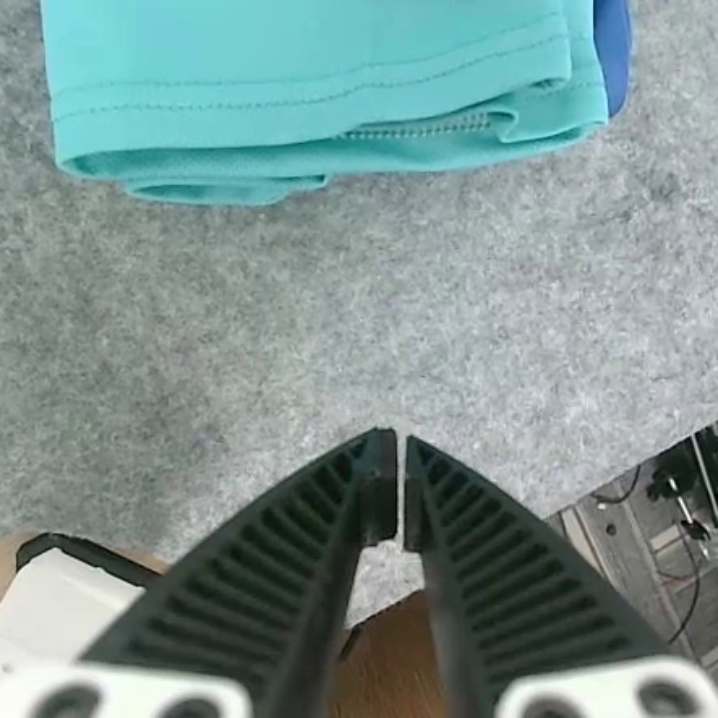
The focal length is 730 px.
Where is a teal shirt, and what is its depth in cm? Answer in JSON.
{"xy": [224, 72], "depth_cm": 19.1}
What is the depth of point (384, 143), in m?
0.20
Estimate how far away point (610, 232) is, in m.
0.29
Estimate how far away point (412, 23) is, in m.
0.20
